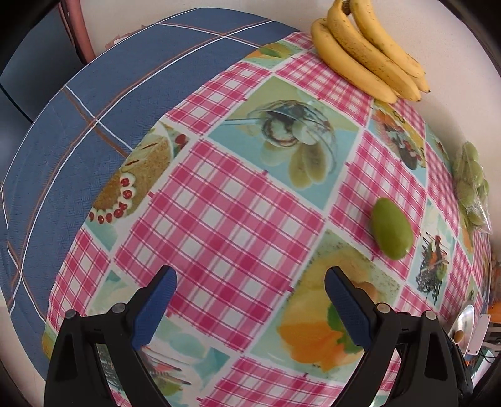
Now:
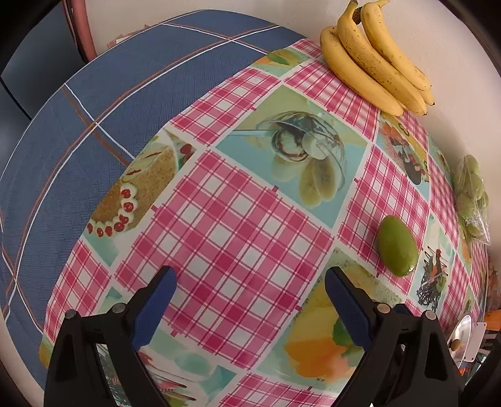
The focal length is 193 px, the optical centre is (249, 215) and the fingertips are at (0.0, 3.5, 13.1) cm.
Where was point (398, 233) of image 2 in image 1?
[393, 216]
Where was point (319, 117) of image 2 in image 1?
[309, 105]
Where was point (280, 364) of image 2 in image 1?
[273, 348]
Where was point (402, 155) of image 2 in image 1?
[396, 141]
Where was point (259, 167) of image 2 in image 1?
[249, 153]
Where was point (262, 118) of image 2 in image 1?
[253, 107]
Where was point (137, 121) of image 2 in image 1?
[134, 116]
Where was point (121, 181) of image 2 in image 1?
[121, 171]
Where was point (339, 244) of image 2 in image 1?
[330, 226]
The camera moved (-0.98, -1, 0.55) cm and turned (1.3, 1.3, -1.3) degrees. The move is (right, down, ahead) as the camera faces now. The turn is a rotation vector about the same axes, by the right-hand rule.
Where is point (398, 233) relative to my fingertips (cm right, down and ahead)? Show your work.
In image 1: (393, 216)
Lens distortion: too large to triangulate
Depth ≈ 12.3 cm
Right of the camera ≈ 12.2 cm
Down from the camera ≈ 1.5 cm
From the fingertips = (right, down, depth) − fingertips = (12.2, 1.5, 12.3) − (0.0, 3.5, 13.1) = (12.2, -2.0, -0.8) cm
Between the fingers? no
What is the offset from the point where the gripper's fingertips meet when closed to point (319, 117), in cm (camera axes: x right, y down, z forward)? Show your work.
In image 1: (309, 105)
Lens distortion: large, but it has little effect on this depth
With the camera's turn undone = (309, 105) rotated by (-1.3, -1.3, 1.3) degrees = (306, 113)
Parallax in x = 306 − 319 = -13 px
Pixels from centre = 306 − 249 = 57 px
Depth = (focal length × move right − pixels from centre × move ahead) ÷ parallax = (193 × (-0.98) − 57 × 0.55) ÷ (-13) = (-189.14 − 31.35) ÷ (-13) = -220.49 ÷ (-13) = 17.0 cm
Right of the camera ≈ 7.1 cm
Down from the camera ≈ -10.1 cm
From the fingertips = (right, down, depth) − fingertips = (7.1, -10.1, 17.0) − (0.0, 3.5, 13.1) = (7.1, -13.6, 3.9) cm
Between the fingers? no
